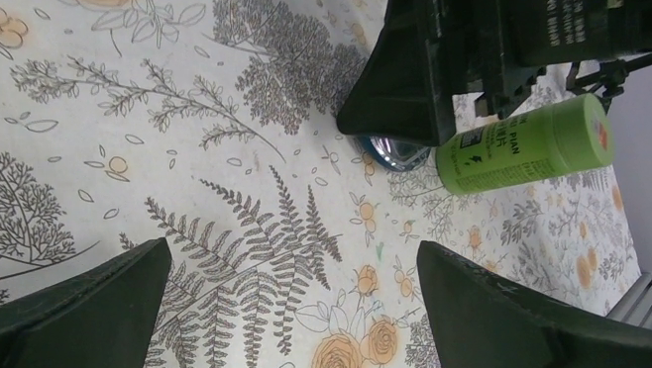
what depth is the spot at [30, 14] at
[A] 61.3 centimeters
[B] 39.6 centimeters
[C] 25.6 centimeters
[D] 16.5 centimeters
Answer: D
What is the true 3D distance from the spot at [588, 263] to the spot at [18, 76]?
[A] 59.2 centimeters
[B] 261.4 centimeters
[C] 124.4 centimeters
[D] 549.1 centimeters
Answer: A
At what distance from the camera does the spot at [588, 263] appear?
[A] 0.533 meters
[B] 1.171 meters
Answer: A
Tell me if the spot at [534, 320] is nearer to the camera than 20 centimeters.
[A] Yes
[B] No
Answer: A
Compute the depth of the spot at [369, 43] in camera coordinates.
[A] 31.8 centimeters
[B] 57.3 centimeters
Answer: A
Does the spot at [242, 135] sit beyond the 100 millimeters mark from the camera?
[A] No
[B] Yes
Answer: B
